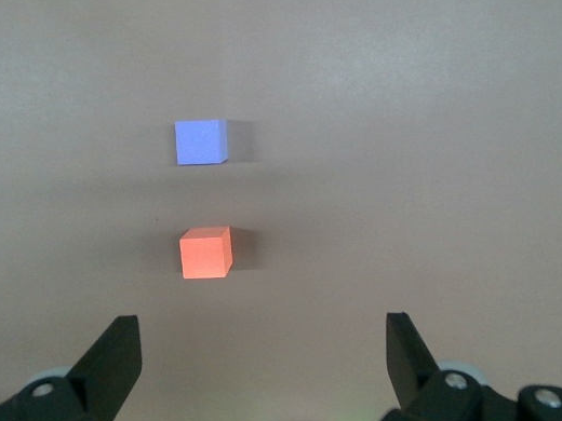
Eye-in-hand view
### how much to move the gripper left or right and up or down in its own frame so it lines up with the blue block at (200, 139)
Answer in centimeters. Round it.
Move the gripper 11 cm to the left and 5 cm up.

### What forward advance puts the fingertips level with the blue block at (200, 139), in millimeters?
417 mm forward.

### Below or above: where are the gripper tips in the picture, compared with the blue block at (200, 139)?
In the picture, the gripper tips are below the blue block at (200, 139).

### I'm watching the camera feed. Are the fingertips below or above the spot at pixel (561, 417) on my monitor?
In the photo, the fingertips are above the spot at pixel (561, 417).

